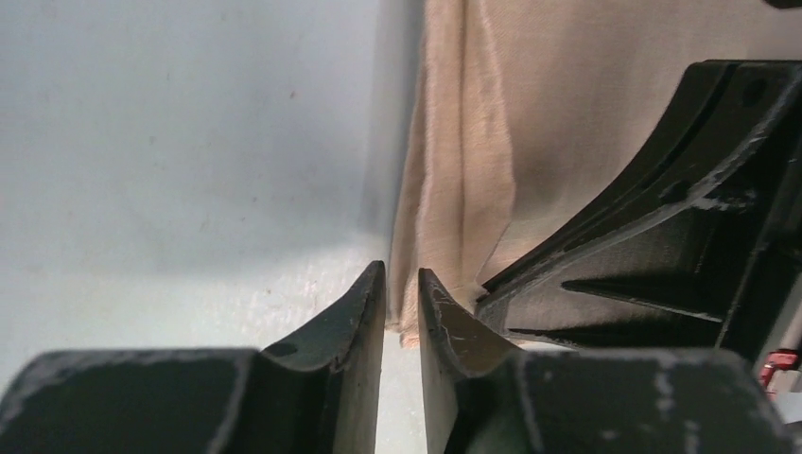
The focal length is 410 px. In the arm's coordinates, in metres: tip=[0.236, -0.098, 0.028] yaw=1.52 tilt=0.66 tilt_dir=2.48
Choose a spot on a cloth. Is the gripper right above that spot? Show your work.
Cloth: pixel (549, 76)
Going straight down, the gripper lands at: (376, 254)
Error right in the image ≈ 0.079 m
Error up in the image ≈ 0.070 m
Image right, in the arm's axes = (cos(yaw), sin(yaw)) = (cos(1.52), sin(1.52)) = (0.051, 0.999)
Image up, in the arm's axes = (-sin(yaw), cos(yaw)) = (-0.999, 0.051)
Move = error right × image right + error up × image up = 0.079 × (0.051, 0.999) + 0.070 × (-0.999, 0.051) = (-0.066, 0.082) m
New position = tip + move = (0.236, -0.098) + (-0.066, 0.082) = (0.170, -0.016) m
Distance to move = √((-0.066)² + 0.082²) = 0.105 m
Lined up (within 0.02 m)? 0.105 ≥ 0.02, so no
